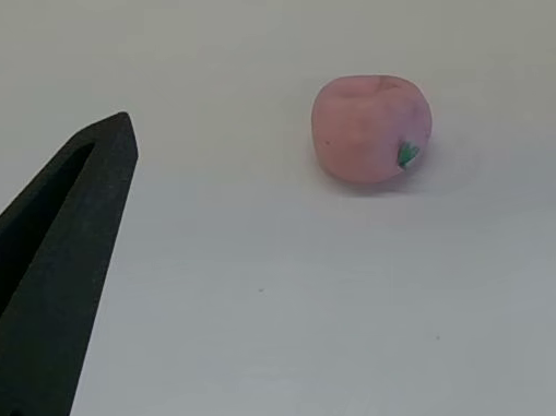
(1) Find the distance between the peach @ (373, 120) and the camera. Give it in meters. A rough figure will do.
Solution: The depth is 0.36 m.
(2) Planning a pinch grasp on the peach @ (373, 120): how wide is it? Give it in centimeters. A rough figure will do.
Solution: It measures about 6 cm.
